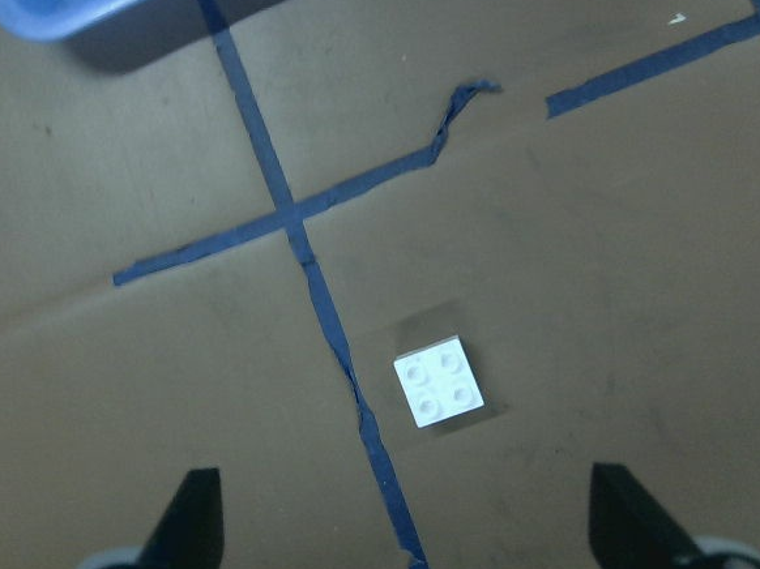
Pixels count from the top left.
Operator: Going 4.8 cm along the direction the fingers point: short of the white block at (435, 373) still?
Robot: yes
